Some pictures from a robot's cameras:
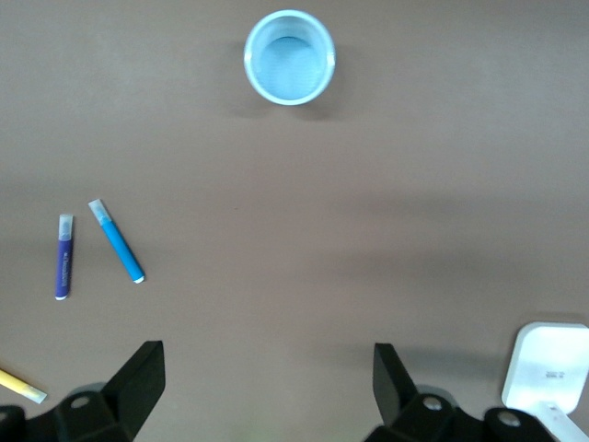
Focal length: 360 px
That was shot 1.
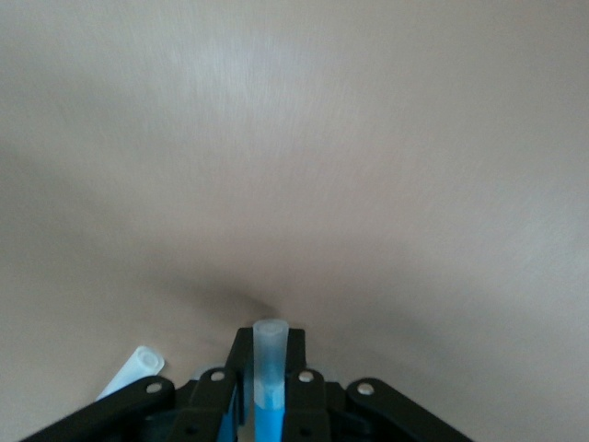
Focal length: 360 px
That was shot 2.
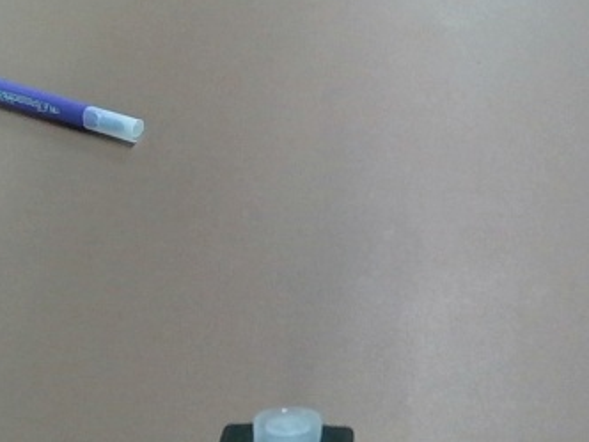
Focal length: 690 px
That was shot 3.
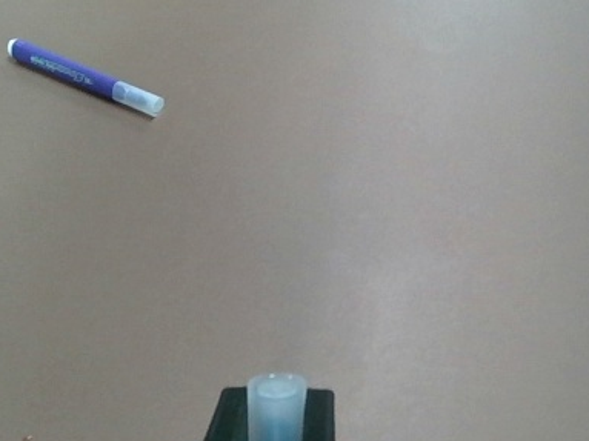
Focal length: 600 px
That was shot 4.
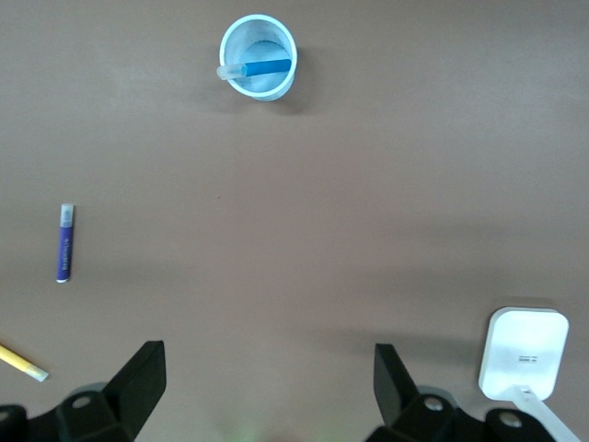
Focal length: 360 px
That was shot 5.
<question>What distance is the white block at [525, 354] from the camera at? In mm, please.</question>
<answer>576 mm.</answer>
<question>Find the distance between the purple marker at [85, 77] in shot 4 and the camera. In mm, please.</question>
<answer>444 mm.</answer>
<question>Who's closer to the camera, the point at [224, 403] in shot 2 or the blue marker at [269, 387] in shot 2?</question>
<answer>The point at [224, 403] in shot 2.</answer>
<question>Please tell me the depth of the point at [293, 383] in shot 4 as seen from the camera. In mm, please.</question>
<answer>149 mm.</answer>
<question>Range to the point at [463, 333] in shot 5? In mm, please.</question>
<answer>589 mm.</answer>
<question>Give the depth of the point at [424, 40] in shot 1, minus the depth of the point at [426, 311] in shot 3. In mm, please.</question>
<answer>78 mm.</answer>
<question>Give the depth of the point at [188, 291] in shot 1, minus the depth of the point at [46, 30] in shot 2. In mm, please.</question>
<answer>373 mm.</answer>
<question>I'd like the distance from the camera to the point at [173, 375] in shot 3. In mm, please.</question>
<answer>352 mm.</answer>
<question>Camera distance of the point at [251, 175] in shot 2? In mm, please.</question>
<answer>169 mm.</answer>
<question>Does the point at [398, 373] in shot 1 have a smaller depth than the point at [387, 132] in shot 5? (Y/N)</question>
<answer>Y.</answer>
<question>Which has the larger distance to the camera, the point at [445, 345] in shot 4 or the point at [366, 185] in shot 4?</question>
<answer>The point at [366, 185] in shot 4.</answer>
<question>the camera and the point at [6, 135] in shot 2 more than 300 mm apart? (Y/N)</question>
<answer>N.</answer>
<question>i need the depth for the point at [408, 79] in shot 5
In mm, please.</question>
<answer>502 mm.</answer>
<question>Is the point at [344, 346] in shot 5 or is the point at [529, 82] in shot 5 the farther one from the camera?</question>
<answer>The point at [344, 346] in shot 5.</answer>
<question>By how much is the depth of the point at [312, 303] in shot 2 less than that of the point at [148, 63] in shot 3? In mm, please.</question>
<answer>305 mm.</answer>
